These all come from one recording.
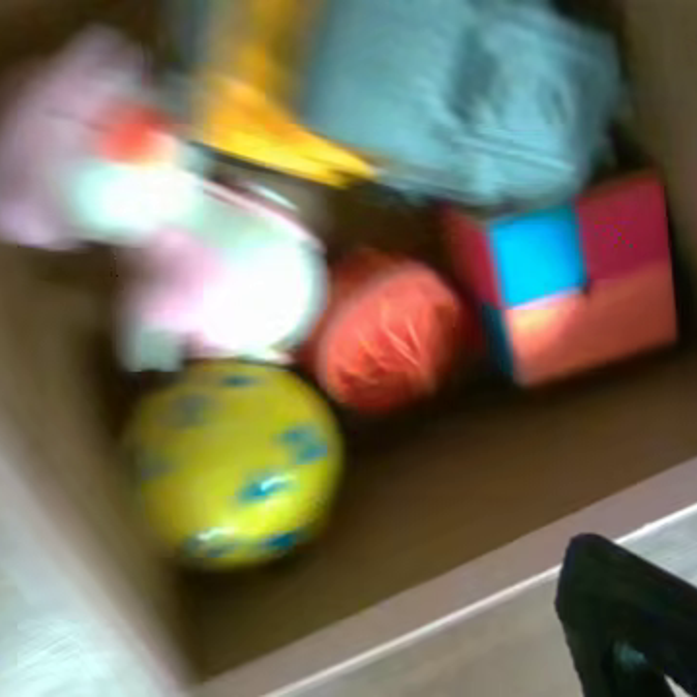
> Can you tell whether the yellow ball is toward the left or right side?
left
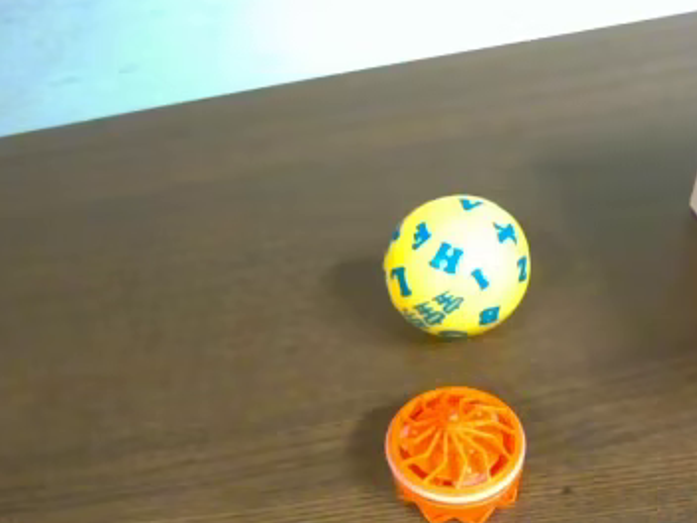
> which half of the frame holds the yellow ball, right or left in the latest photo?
right
